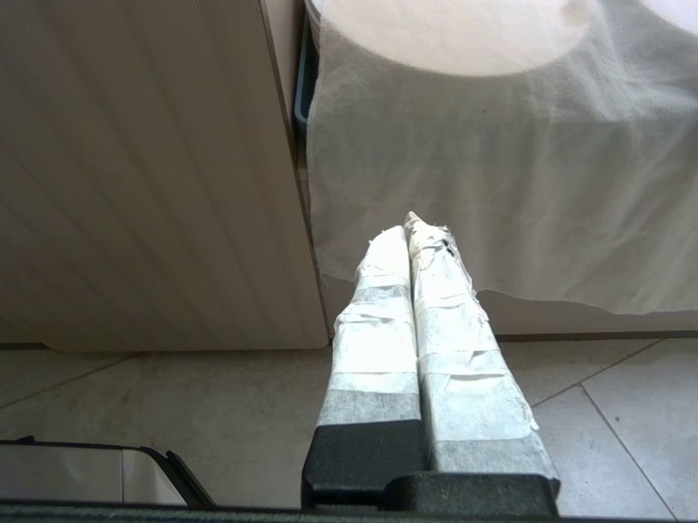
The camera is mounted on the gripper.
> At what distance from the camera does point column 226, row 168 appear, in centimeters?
Roughly 36.8 cm from the viewpoint.
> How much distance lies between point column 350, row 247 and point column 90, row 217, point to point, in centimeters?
Approximately 23.7 cm.
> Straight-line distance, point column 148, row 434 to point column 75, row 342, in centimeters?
I get 16.7 cm.
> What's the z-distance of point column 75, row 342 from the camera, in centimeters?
The camera is 67.3 cm from point column 75, row 342.
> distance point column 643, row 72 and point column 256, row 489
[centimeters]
About 64.2 cm.
